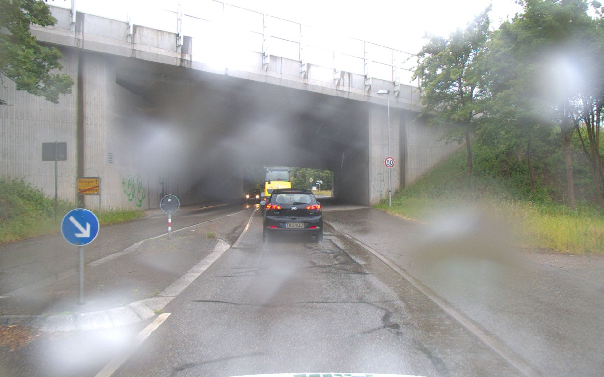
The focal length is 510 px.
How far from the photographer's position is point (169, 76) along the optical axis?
27.8 meters

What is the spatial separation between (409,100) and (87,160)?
21145 millimetres

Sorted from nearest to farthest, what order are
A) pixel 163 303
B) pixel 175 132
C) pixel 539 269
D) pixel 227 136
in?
1. pixel 163 303
2. pixel 539 269
3. pixel 175 132
4. pixel 227 136

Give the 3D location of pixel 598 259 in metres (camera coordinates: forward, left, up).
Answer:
(10.42, -5.97, -1.45)

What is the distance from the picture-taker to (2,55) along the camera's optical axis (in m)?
12.6

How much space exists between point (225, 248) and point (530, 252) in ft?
23.7

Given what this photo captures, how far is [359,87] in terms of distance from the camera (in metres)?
32.6

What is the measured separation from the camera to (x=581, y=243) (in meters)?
12.2

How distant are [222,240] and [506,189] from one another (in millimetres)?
21369

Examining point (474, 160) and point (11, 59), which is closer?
point (11, 59)

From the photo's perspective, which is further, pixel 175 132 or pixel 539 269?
pixel 175 132

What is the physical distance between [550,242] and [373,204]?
21.4 m

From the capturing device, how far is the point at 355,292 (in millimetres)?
7534

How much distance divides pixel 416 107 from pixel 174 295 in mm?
30703

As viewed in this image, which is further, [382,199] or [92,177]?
[382,199]

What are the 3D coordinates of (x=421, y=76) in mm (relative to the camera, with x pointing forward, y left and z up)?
(30910, -6970, 6303)

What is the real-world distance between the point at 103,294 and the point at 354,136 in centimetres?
4288

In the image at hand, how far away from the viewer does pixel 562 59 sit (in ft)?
56.5

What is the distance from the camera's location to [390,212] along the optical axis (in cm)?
2558

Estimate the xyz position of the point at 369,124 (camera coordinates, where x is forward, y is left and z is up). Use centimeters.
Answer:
(3456, -424, 393)

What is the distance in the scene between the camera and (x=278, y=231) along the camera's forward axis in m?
13.7

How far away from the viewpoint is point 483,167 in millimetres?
32690

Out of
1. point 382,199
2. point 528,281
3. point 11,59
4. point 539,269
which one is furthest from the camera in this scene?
point 382,199
